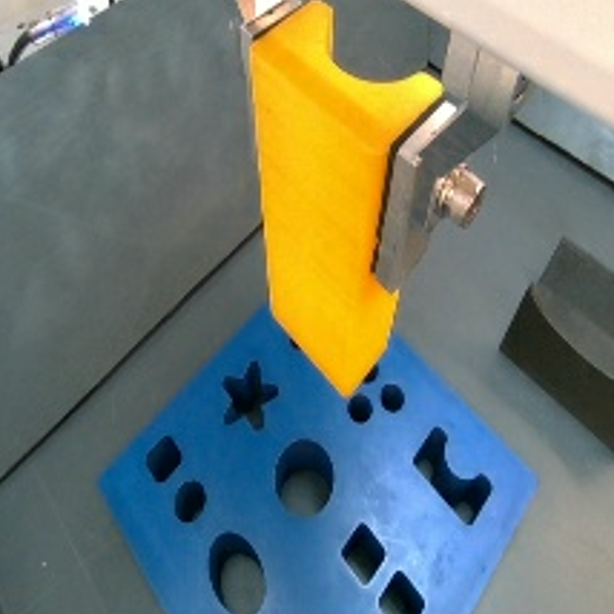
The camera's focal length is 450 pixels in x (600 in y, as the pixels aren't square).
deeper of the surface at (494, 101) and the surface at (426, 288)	surface at (426, 288)
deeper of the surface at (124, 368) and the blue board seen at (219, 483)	surface at (124, 368)
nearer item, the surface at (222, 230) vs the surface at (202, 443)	surface at (202, 443)
